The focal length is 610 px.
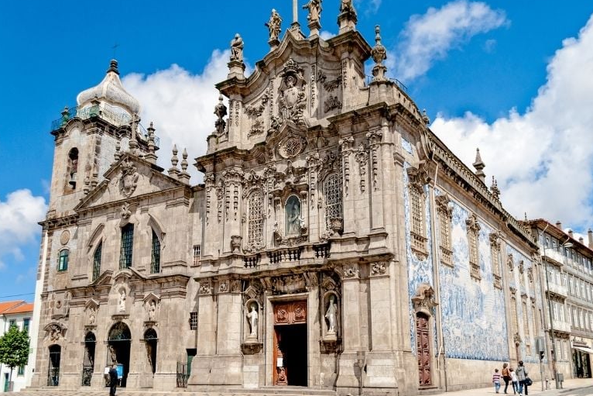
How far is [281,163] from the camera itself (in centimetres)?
2798

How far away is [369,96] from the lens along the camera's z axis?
2565 cm

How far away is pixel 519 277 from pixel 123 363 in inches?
1020

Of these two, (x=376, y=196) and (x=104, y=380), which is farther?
(x=104, y=380)

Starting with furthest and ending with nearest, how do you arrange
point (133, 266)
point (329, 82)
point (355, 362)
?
point (133, 266), point (329, 82), point (355, 362)

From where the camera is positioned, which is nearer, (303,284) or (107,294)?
(303,284)

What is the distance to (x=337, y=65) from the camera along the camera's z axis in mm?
27340

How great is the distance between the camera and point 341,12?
89.1ft

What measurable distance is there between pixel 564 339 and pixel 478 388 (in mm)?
26120

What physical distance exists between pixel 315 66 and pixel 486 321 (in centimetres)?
1610

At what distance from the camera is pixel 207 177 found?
29.8m

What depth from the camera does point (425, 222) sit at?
2651 cm

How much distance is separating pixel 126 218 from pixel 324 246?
43.9 feet

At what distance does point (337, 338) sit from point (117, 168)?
17.6 metres

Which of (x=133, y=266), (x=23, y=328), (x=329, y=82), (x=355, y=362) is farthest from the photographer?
(x=23, y=328)

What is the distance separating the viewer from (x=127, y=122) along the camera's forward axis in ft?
137

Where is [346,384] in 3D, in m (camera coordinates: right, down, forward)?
(1.86, 6.93, 22.66)

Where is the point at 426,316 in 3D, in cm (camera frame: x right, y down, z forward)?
(533, 487, 2506)

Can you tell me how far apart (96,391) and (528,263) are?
3098 cm

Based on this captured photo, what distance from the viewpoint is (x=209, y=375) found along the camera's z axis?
26805 millimetres

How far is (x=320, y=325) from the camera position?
81.4 feet

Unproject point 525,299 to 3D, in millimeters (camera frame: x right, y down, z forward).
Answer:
(15505, 6872, 41265)
